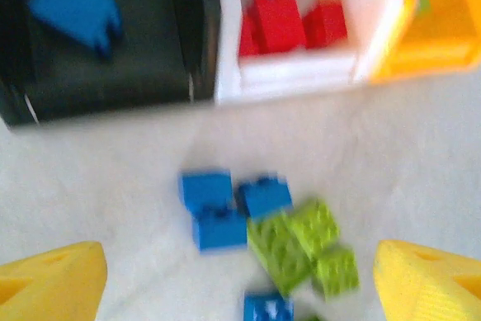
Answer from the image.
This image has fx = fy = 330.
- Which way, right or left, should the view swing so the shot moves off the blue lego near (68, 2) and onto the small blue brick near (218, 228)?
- Right
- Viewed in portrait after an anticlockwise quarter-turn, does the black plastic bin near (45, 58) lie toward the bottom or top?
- Bottom
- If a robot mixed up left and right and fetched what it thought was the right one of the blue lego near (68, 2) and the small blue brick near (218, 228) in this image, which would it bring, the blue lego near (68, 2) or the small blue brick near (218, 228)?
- The blue lego
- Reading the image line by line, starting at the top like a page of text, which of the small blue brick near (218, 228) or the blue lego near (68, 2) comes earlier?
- The blue lego
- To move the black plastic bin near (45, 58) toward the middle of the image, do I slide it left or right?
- Right
